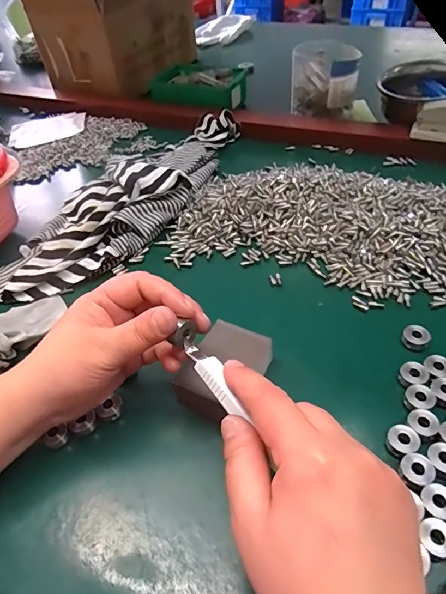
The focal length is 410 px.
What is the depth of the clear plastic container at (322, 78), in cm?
64.1
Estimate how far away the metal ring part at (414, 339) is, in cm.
33.0
